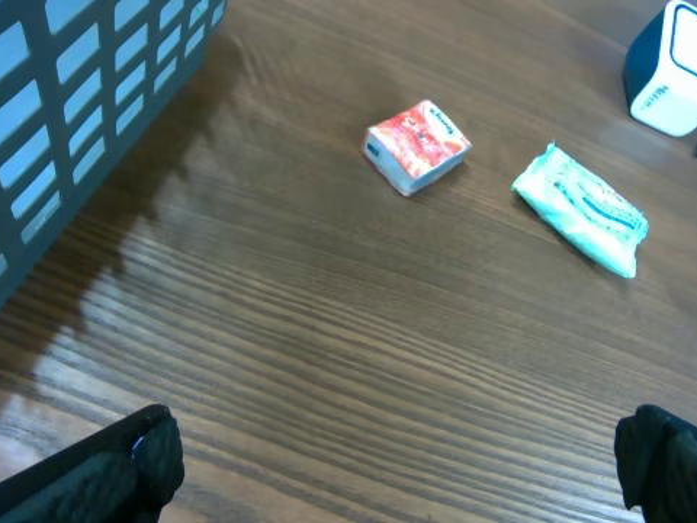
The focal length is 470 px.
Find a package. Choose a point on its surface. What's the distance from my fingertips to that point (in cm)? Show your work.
Where the fingertips would meet: pixel (401, 429), depth ≈ 9.5 cm
Package: pixel (574, 201), depth ≈ 38.6 cm
Forward = object depth − fingertip depth = 38.6 − 9.5 = 29.1 cm
Right of the fingertips ≈ 13.8 cm
Down from the fingertips ≈ -8.4 cm
Straight-line distance = √(forward² + right² + down²) = √(29.1² + 13.8² + (-8.4)²) = 33.3 cm
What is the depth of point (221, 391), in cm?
25.0
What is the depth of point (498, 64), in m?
0.49
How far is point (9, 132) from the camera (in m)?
0.16
